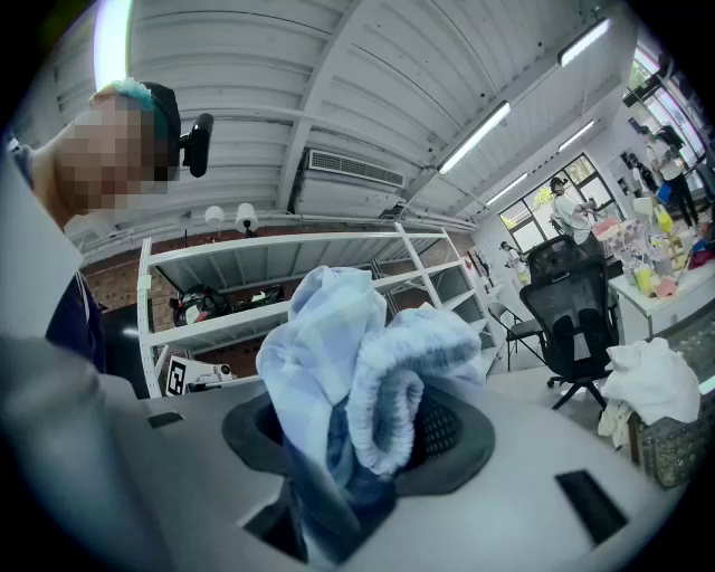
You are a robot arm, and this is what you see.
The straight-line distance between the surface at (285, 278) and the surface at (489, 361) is 2.38 m.
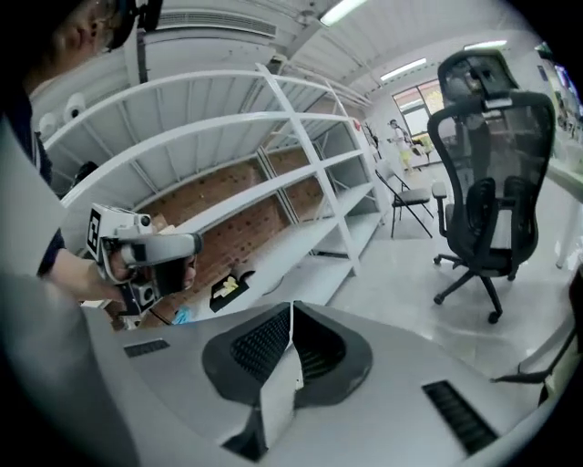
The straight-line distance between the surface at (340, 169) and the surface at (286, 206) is 1.02 m.
